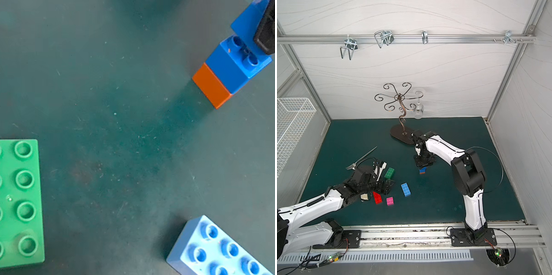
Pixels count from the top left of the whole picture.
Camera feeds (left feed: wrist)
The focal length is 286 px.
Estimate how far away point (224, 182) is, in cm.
20.6
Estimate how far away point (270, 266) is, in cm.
19.5
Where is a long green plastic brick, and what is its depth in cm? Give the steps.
Position in the image: (10, 203)
Edges: (8, 139), (11, 267)
Size in pixels = sqrt((11 - 8)^2 + (267 - 139)^2) = 128 px
Physical size ≈ 6.2 cm
Depth = focal length * physical size / size in pixels = 286 * 6.2 / 128 = 13.9 cm
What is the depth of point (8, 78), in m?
0.19
